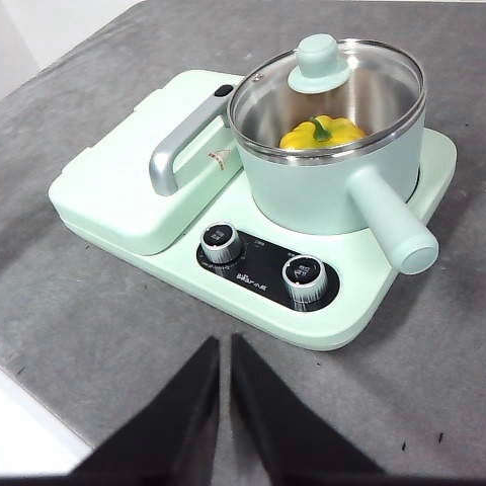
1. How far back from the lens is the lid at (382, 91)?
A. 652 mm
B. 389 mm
B. 389 mm
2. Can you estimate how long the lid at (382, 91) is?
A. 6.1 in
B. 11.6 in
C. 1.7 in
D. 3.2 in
A. 6.1 in
